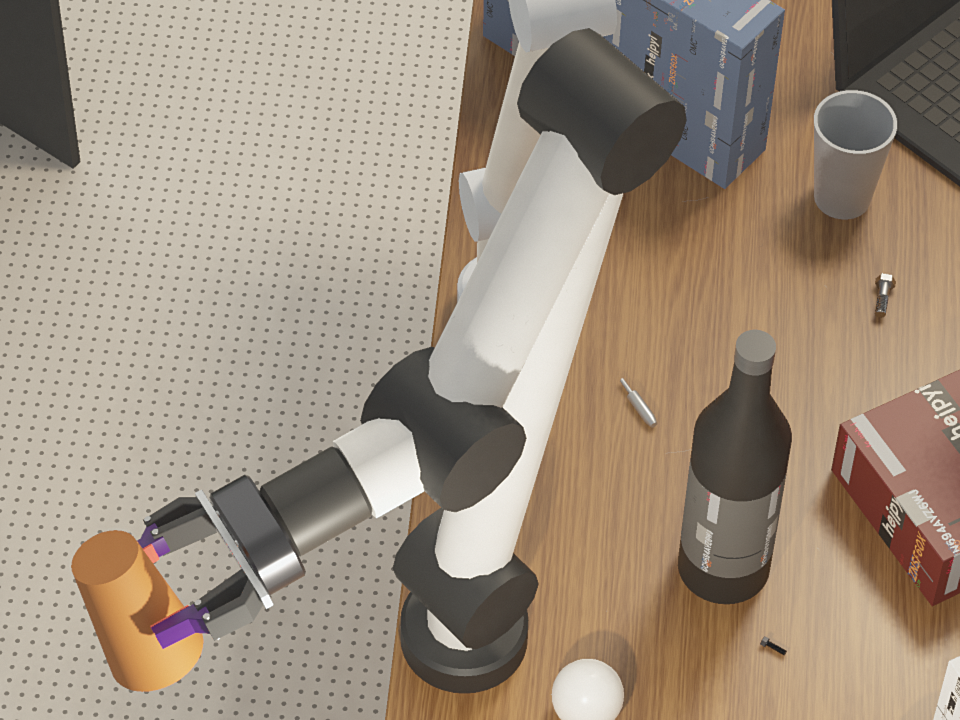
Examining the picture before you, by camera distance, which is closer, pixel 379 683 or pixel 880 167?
pixel 880 167

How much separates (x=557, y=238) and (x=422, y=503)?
55.0cm

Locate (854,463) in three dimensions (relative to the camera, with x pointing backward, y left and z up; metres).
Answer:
(-2.561, -0.308, -0.085)

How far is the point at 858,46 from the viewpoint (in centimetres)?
283.0

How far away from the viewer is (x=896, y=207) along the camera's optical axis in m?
2.782

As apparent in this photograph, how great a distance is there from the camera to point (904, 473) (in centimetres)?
252.8

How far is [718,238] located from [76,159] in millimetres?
1285

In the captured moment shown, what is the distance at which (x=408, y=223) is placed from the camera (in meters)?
3.789

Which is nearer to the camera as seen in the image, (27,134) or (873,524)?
(873,524)

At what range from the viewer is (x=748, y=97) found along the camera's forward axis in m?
2.714

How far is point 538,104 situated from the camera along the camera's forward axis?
6.838 ft

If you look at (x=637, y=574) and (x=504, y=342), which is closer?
(x=504, y=342)

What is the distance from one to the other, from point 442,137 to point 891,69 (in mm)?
1094

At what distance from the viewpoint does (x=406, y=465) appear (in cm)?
209.9

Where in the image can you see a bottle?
(736, 481)

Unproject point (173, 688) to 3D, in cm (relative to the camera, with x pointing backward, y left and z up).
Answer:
(-339.6, 33.4, -35.8)

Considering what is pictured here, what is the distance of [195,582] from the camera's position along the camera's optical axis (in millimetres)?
3478

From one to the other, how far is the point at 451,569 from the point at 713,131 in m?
0.558

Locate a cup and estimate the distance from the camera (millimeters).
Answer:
[131,612], 2063 millimeters
